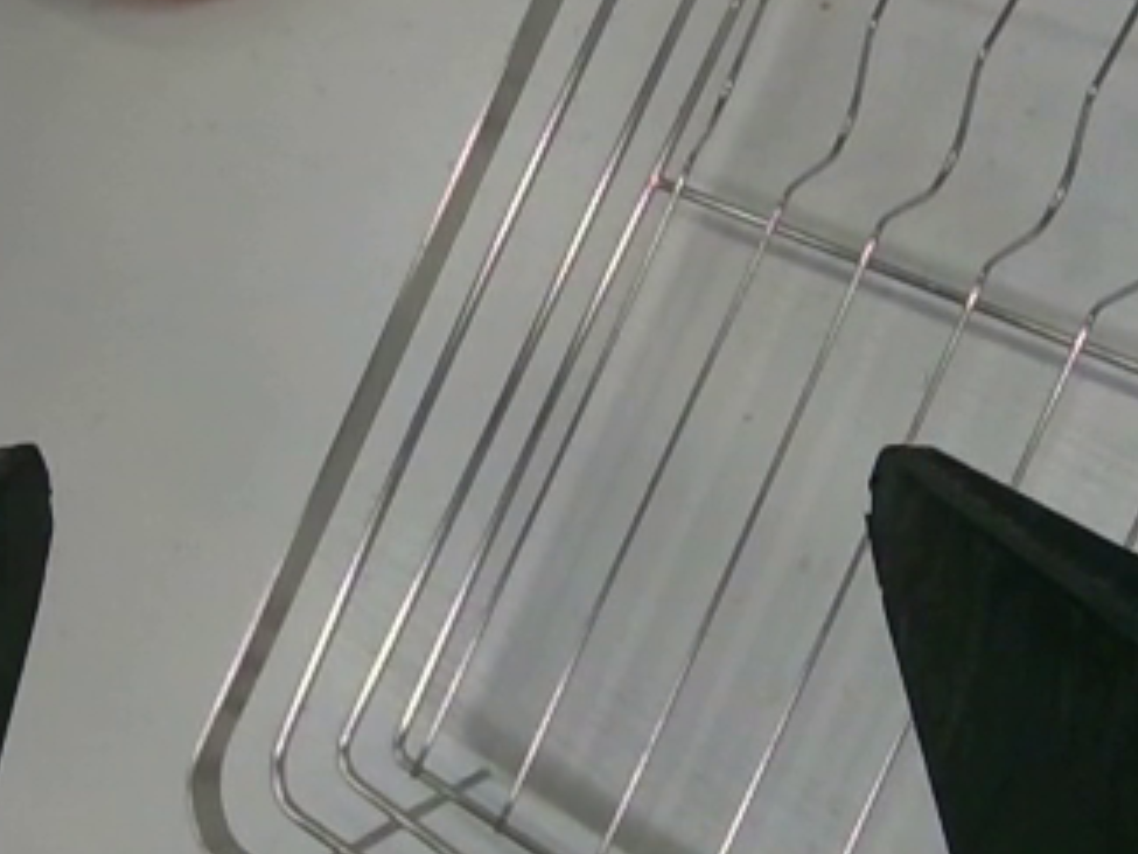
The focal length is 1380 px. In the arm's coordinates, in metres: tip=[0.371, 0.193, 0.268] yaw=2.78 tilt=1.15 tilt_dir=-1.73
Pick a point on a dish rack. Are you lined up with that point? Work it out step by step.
Dish rack: pixel (1038, 75)
Going straight down, the gripper lands at: (851, 584)
Gap right in the image ≈ 0.066 m
Gap up in the image ≈ 0.144 m
Image right, in the arm's axes = (cos(yaw), sin(yaw)) = (cos(2.78), sin(2.78)) = (-0.935, 0.354)
Image up, in the arm's axes = (-sin(yaw), cos(yaw)) = (-0.354, -0.935)
Move = gap right × image right + gap up × image up = 0.066 × (-0.935, 0.354) + 0.144 × (-0.354, -0.935) = (-0.113, -0.111) m
Goal = tip + move = (0.371, 0.193) + (-0.113, -0.111) = (0.258, 0.082) m
Length of the move = √((-0.113)² + (-0.111)²) = 0.158 m
Lined up (within 0.02 m)? 0.158 ≥ 0.02, so no
